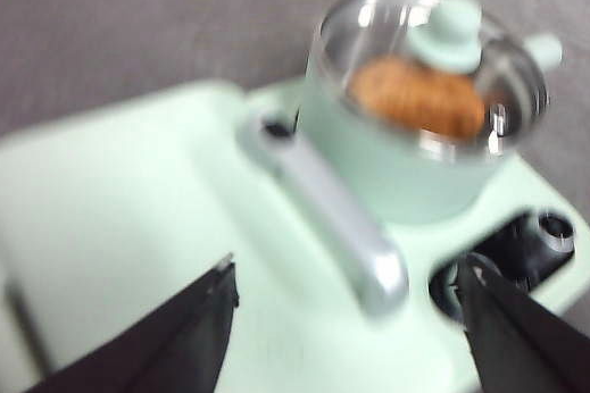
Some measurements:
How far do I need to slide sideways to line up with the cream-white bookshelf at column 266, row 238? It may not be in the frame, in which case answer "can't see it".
can't see it
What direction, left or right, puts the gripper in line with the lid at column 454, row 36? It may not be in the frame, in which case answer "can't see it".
right
